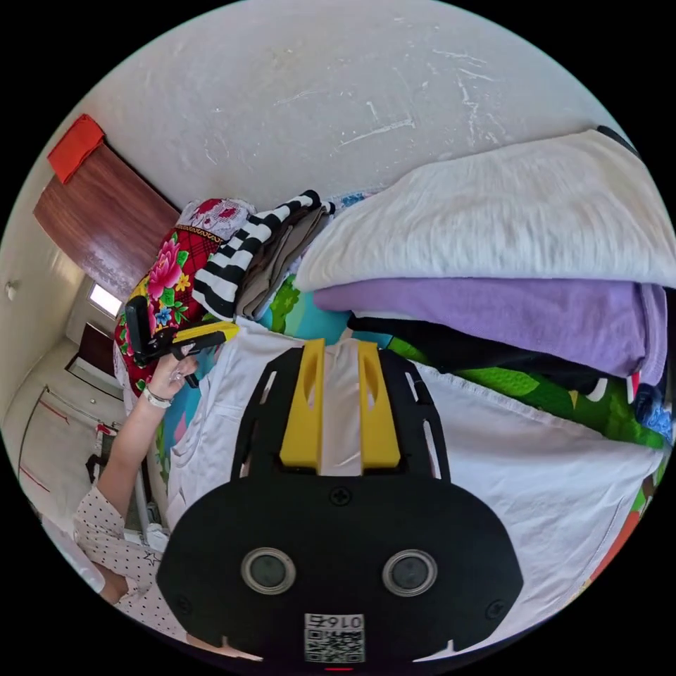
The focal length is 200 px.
> Distance of the point at [507, 373] from the lens?
14.9 cm
> Say which is more distant from the camera: the point at [346, 186] or the point at [394, 448].
The point at [346, 186]
> More than 10 cm between the camera and the point at [467, 359]? Write 1 for yes and 0 for no.
1
> Report the depth value at the point at [351, 277].
20.1 cm
> Is the point at [458, 440] nearer than 6 cm to the camera or not? Write 1 for yes and 0 for no.
0
> Estimate the distance that separates the point at [424, 414] and the point at [346, 186].
58.6 cm
> In this picture, how far from the camera is the point at [424, 414]?
7.3 cm
